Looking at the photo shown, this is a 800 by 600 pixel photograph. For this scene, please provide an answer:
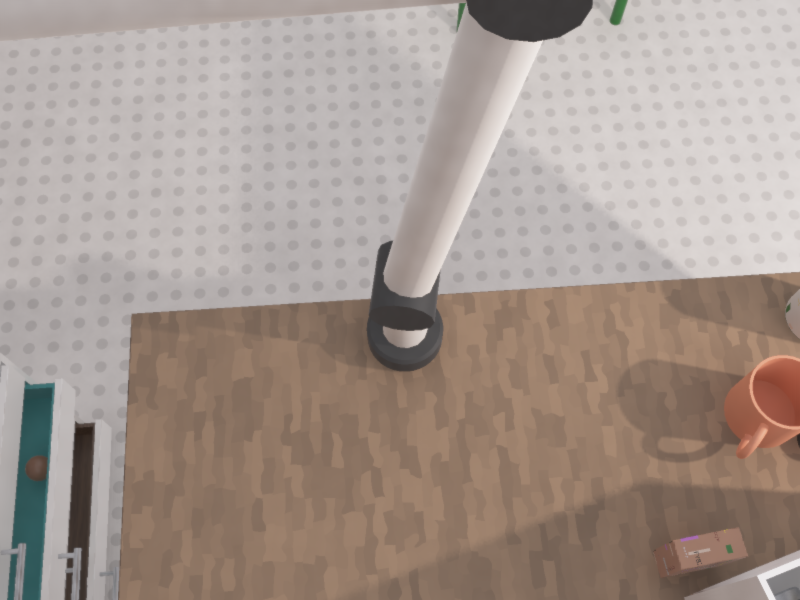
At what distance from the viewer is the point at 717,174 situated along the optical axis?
209.9 centimetres

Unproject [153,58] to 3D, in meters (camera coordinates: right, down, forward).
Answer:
(-0.596, -0.584, 2.221)

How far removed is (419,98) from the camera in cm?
217.8

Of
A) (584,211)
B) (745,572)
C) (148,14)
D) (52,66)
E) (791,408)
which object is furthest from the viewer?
(52,66)

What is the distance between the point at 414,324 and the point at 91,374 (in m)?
1.164

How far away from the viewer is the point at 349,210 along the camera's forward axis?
206.2 centimetres

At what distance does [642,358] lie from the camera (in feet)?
3.606

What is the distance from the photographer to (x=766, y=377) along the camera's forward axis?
1072 millimetres

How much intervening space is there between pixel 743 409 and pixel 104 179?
155.7cm

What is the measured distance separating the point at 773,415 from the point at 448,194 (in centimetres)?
56.9

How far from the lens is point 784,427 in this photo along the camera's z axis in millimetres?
980

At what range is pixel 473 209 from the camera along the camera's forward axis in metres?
2.064

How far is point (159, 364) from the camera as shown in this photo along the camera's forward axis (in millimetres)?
1096

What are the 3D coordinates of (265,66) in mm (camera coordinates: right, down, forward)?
(-324, -563, 2212)

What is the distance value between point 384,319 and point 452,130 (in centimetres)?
34.8

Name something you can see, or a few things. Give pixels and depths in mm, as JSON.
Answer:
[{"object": "mug", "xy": [772, 400], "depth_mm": 1075}]

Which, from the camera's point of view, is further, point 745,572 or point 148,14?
point 745,572

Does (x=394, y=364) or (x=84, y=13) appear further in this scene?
(x=394, y=364)
